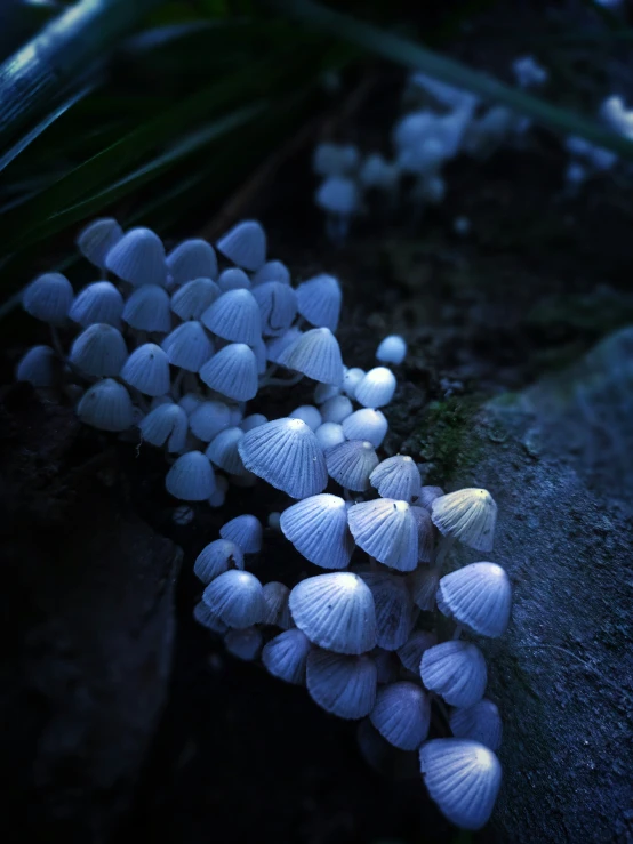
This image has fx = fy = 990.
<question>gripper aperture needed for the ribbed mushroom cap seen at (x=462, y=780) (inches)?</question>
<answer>I'd estimate 0.5 in.</answer>
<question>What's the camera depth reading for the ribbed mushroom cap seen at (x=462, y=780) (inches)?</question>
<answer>Close to 4.9 in.</answer>
